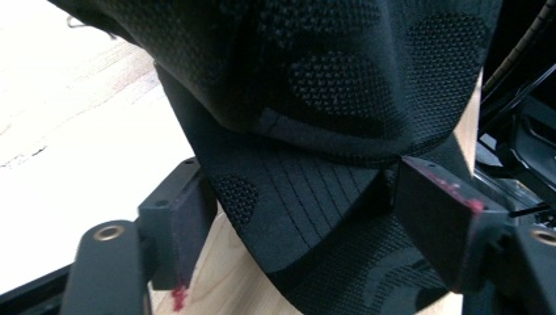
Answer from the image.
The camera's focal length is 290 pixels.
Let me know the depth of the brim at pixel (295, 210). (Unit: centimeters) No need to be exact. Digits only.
11
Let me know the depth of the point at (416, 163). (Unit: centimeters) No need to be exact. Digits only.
8
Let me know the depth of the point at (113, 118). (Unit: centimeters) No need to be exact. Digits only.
17
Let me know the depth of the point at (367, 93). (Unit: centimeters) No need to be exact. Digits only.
8
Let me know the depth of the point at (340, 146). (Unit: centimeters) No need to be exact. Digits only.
10
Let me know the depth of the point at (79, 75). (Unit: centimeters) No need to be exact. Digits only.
17
